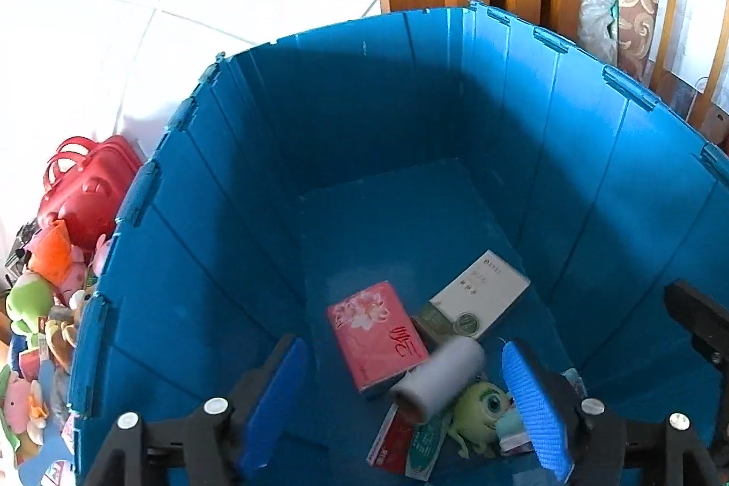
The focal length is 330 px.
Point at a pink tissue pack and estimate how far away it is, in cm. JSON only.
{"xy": [380, 342], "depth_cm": 38.5}
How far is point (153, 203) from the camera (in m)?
0.178
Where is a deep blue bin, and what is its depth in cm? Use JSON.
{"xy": [326, 163], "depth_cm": 55.1}
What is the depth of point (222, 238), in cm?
27.3
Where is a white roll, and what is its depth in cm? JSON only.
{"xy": [460, 368], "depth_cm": 32.5}
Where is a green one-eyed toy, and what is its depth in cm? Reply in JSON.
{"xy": [483, 402], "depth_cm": 31.0}
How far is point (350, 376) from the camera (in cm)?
39.8
